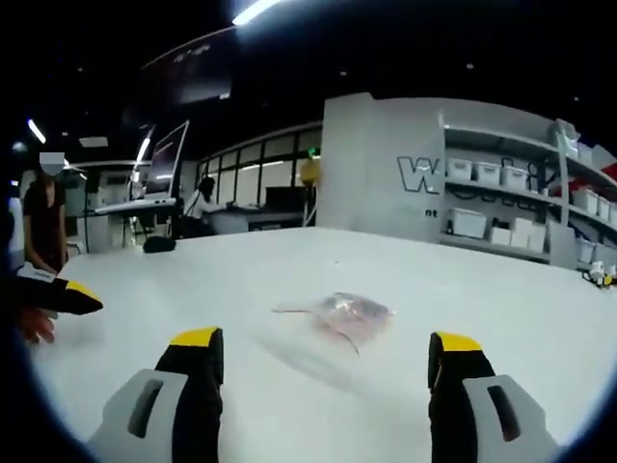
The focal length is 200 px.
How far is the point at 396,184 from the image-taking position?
97.57 inches

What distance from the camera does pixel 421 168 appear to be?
2.29m

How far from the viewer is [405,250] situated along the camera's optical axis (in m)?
0.65

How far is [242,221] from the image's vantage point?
7.273 feet

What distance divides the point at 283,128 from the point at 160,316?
14.121 feet

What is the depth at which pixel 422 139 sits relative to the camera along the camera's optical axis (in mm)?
2226

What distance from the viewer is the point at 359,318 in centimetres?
20.2

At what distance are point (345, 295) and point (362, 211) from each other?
2.60 meters

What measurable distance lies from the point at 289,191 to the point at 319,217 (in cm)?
73.5

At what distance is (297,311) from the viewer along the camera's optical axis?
235 millimetres

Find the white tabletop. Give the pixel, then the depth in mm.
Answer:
[290,270], 387 mm

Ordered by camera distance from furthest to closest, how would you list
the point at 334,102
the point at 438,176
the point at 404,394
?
the point at 334,102 > the point at 438,176 > the point at 404,394

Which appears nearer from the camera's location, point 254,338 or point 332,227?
point 254,338

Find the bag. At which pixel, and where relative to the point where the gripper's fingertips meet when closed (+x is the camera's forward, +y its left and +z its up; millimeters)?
[346,313], offset (74, -16, -20)

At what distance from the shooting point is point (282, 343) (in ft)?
0.57

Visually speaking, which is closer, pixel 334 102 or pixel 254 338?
pixel 254 338

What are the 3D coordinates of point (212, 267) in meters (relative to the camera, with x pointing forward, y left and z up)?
(0.361, 0.213, -0.054)

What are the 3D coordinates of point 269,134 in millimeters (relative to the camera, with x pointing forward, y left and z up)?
(3929, 1114, 2313)

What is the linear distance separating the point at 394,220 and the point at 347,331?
8.378ft
